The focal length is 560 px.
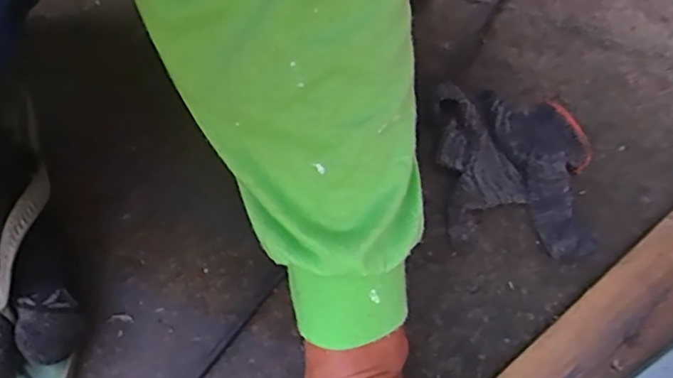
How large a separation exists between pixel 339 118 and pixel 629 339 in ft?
0.845

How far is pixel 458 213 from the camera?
0.408 m

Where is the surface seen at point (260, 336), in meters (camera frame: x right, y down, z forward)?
(-0.051, 0.098, 0.376)

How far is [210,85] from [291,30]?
0.170ft

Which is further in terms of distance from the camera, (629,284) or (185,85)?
(629,284)

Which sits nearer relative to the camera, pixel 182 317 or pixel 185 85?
pixel 185 85

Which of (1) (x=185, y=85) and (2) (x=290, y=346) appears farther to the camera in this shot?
(2) (x=290, y=346)

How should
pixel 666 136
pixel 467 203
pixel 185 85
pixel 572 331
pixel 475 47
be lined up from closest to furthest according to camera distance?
pixel 185 85 → pixel 572 331 → pixel 467 203 → pixel 666 136 → pixel 475 47

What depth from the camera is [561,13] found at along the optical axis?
20.52 inches

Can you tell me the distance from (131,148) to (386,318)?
268mm

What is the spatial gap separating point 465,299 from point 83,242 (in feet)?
0.890

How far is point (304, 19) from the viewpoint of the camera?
218mm

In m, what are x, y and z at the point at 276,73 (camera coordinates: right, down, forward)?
(-0.025, -0.048, 0.232)

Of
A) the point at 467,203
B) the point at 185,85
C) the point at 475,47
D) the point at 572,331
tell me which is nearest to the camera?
the point at 185,85

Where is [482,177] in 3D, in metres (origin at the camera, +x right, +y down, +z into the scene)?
(0.110, -0.009, 0.424)

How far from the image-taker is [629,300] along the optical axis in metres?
0.375

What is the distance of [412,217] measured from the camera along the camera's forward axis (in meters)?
0.268

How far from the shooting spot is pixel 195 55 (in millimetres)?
249

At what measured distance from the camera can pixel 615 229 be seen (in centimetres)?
41.3

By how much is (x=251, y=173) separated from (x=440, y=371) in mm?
196

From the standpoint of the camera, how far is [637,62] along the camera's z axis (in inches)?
19.39

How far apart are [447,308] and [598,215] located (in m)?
0.141

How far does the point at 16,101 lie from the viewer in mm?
443
